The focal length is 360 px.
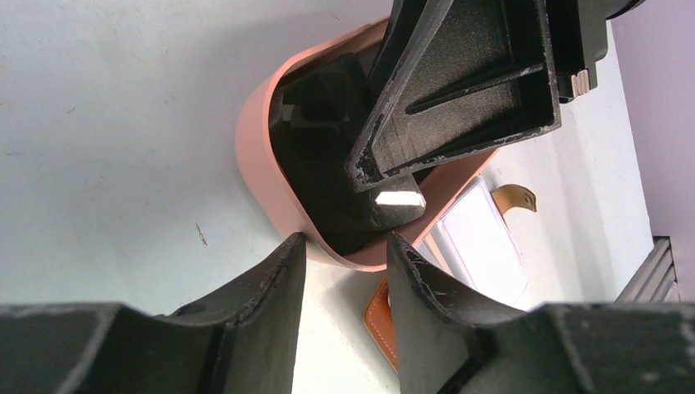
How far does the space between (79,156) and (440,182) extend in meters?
0.169

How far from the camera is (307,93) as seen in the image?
15.0 cm

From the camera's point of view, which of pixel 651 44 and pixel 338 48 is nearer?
pixel 338 48

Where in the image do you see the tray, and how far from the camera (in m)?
(261, 154), 0.130 m

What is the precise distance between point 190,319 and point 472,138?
4.57 inches

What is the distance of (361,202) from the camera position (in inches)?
6.30

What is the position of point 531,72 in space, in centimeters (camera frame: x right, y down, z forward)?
(6.5, -4.4, 12.4)

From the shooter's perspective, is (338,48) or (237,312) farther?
(338,48)

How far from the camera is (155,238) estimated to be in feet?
0.476

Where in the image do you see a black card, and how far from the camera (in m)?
(328, 163), 0.154 m

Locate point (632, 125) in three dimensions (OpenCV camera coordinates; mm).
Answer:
(466, -117, 572)

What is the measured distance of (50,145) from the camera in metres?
0.128

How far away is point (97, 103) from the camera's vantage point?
0.449 feet

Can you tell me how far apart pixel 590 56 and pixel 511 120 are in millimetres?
33

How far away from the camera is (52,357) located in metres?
0.031

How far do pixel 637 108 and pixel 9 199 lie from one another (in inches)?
29.03

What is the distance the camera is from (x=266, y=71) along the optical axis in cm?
18.0

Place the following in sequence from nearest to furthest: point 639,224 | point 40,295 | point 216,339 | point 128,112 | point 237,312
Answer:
point 216,339 → point 237,312 → point 40,295 → point 128,112 → point 639,224

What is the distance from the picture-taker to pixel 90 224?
13.3cm
